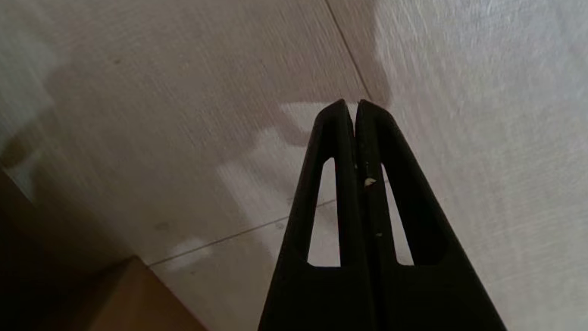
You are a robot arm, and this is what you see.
How far into the scene is the point at <31, 94>, counting from the camera?
A: 75 millimetres
B: 140 millimetres
C: 260 millimetres
D: 41 millimetres
C
Tell me which of the point at <193, 273> and the point at <304, 125> sits nearer to the lens.
A: the point at <193, 273>
B: the point at <304, 125>
B
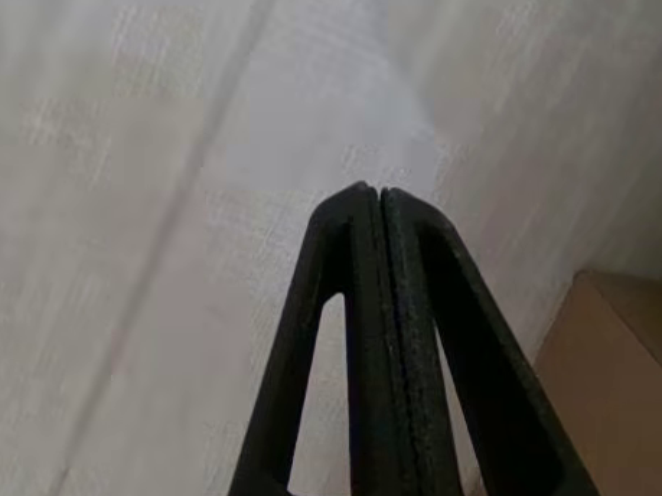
How far into the scene is the point at <316, 52>, counting from the camera?
A: 490 millimetres
B: 104 millimetres
C: 225 millimetres
C
Tell me which of the point at <176, 85> and the point at <108, 411> sits nearer to the lens.
A: the point at <176, 85>
B: the point at <108, 411>
A
